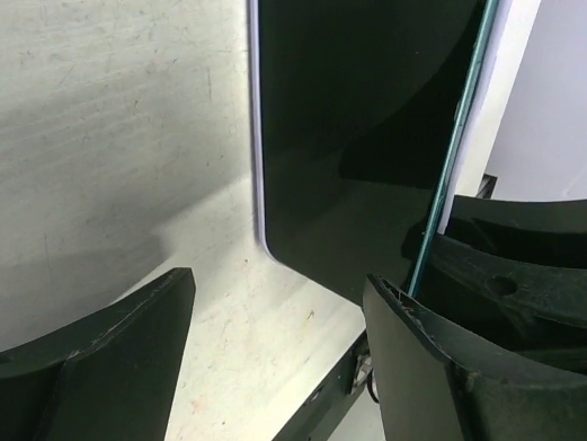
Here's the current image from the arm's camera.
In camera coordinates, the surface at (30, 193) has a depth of 11 cm.
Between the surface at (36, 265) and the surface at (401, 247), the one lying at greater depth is the surface at (401, 247).
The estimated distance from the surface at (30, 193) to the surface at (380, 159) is 10 cm.
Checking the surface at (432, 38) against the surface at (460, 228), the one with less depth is the surface at (432, 38).
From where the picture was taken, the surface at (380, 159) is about 14 cm away.
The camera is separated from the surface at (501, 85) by 48 cm.
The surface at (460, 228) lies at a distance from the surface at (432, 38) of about 8 cm.
